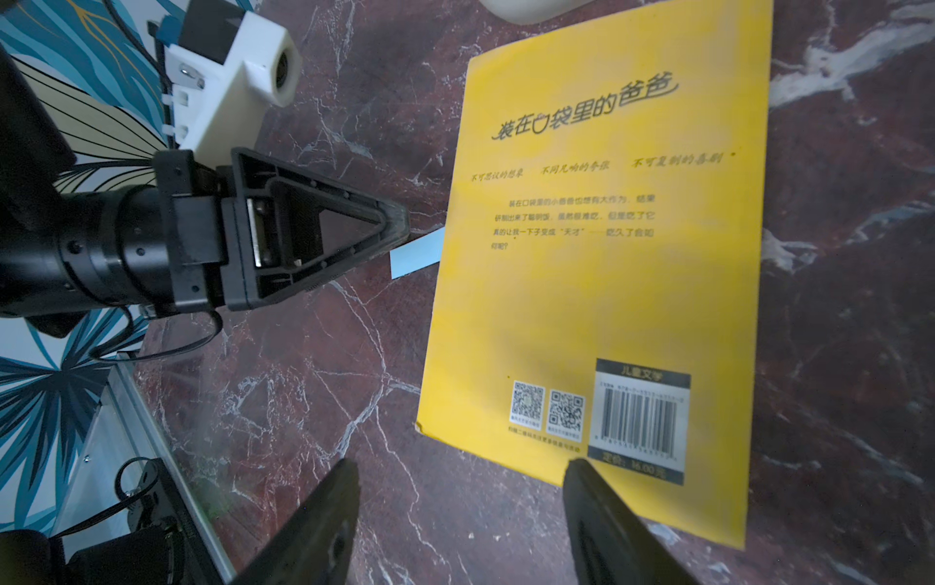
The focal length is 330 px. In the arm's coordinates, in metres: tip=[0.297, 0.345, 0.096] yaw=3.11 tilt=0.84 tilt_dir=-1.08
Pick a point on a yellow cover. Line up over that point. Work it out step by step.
Yellow cover: at (595, 315)
Spot straight below the gripper: (530, 438)
Offset right in the image ≈ 0.032 m
Offset up in the image ≈ 0.051 m
Image right, in the arm's axes = (cos(yaw), sin(yaw)) = (cos(3.11), sin(3.11)) = (-1.000, 0.032)
Image up, in the arm's axes = (-sin(yaw), cos(yaw)) = (-0.032, -1.000)
Move = offset right × image right + offset up × image up = 0.032 × (-1.000, 0.032) + 0.051 × (-0.032, -1.000) = (-0.034, -0.050) m
New position = tip + move = (0.297, 0.345) + (-0.034, -0.050) = (0.263, 0.295) m
Length of the move = √((-0.034)² + (-0.050)²) = 0.060 m
Lined up to begin with (within 0.02 m)? 0.060 ≥ 0.02, so no
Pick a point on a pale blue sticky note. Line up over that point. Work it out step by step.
Pale blue sticky note: at (417, 254)
Spot straight below the gripper: (530, 438)
Offset right in the image ≈ -0.079 m
Offset up in the image ≈ 0.101 m
Image right, in the arm's axes = (cos(yaw), sin(yaw)) = (cos(3.11), sin(3.11)) = (-1.000, 0.032)
Image up, in the arm's axes = (-sin(yaw), cos(yaw)) = (-0.032, -1.000)
Move = offset right × image right + offset up × image up = -0.079 × (-1.000, 0.032) + 0.101 × (-0.032, -1.000) = (0.076, -0.104) m
New position = tip + move = (0.297, 0.345) + (0.076, -0.104) = (0.373, 0.241) m
Length of the move = √(0.076² + (-0.104)²) = 0.129 m
Lined up to begin with (within 0.02 m)? 0.129 ≥ 0.02, so no
